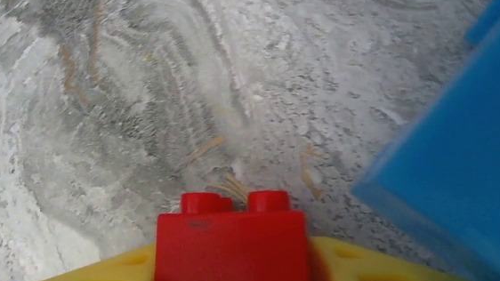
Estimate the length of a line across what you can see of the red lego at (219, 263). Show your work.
Physical span ≈ 3.1 cm
Edges: (156, 263), (308, 263)
Span in the image = 308 − 156 = 152 px
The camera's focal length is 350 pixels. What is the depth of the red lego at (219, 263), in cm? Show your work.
Distance = focal length × physical span / span in the image = 350 × 3.1 / 152 = 7.1 cm
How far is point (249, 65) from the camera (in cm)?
11.5
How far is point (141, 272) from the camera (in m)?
0.072
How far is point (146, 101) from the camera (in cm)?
11.9
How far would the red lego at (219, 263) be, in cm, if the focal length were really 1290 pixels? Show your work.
Distance = focal length × physical span / span in the image = 1290 × 3.1 / 152 = 26.3 cm
